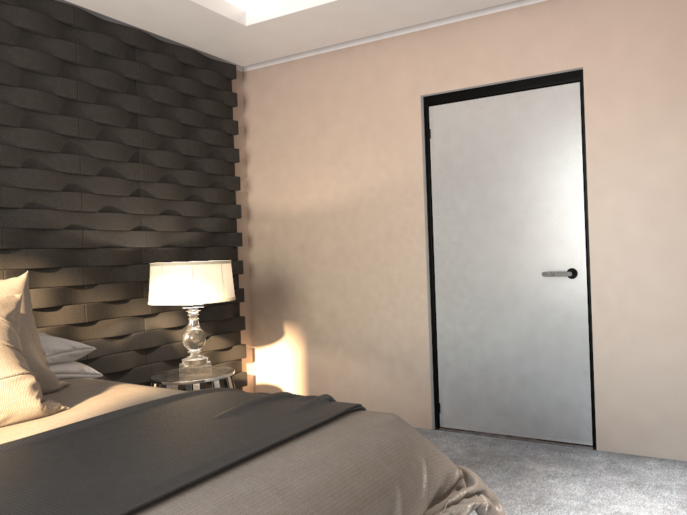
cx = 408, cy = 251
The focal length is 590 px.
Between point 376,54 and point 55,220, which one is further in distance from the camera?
point 376,54

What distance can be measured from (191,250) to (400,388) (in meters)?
1.63

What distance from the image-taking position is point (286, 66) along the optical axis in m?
4.20

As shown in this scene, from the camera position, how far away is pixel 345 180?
398 centimetres

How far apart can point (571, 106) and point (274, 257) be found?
229 cm

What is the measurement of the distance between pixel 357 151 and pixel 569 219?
58.0 inches

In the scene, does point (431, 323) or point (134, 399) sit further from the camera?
point (431, 323)

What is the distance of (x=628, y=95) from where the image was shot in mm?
3111

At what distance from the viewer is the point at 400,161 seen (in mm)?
3772

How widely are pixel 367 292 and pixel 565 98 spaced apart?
5.65 feet

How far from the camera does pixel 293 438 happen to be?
5.58 ft

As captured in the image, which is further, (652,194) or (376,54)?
(376,54)

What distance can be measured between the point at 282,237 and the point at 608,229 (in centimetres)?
225

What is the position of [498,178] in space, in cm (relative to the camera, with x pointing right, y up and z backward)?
(54, 44, -352)

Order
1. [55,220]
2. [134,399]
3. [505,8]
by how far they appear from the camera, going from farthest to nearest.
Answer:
1. [505,8]
2. [55,220]
3. [134,399]

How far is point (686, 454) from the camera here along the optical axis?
9.87ft

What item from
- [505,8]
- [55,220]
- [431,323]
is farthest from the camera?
[431,323]

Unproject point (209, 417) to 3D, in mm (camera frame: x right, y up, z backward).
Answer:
(-607, -506, -1799)

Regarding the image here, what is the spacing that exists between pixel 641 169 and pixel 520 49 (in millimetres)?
972

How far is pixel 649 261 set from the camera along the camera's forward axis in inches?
121

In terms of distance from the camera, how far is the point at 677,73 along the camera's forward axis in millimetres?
2998

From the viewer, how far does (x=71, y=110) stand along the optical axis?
3.16m

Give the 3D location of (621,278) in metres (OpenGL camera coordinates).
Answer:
(1.14, -0.14, -3.14)
